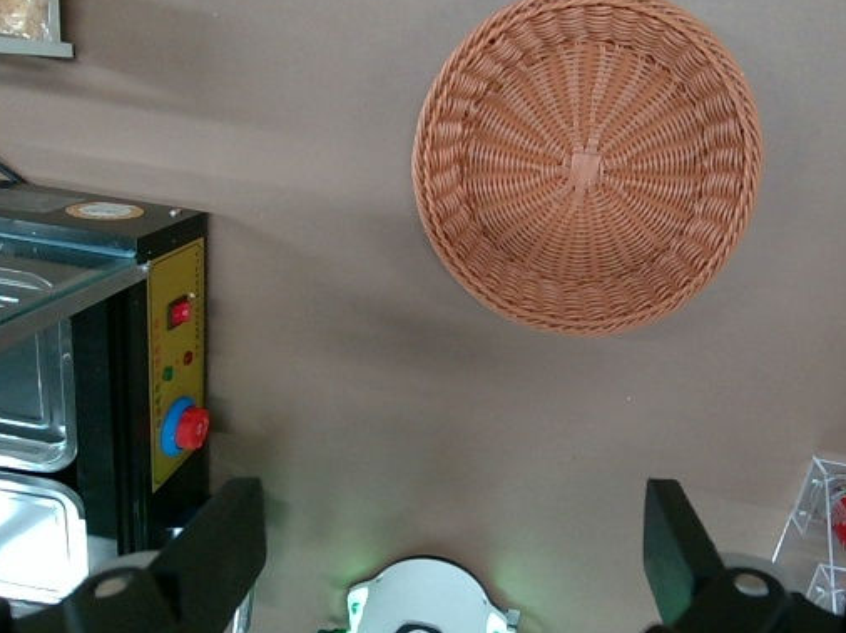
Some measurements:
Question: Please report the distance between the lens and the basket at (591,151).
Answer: Around 58.2 centimeters.

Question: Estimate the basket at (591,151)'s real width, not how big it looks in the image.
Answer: I'd estimate 28.9 centimeters.

